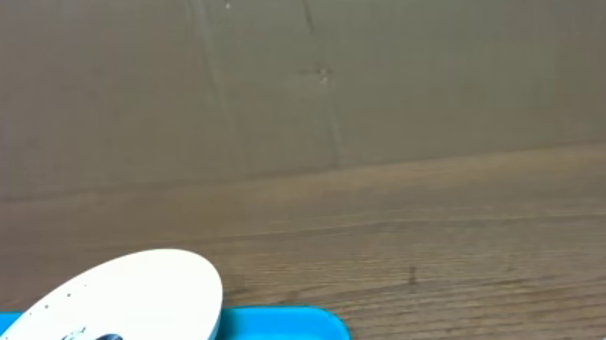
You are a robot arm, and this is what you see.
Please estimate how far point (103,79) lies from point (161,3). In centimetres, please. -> 14.6 cm
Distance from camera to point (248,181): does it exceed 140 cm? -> no
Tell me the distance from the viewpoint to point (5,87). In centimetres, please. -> 75.0 cm
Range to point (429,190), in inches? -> 21.1 in
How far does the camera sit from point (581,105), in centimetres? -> 53.0 cm
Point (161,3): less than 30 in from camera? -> yes
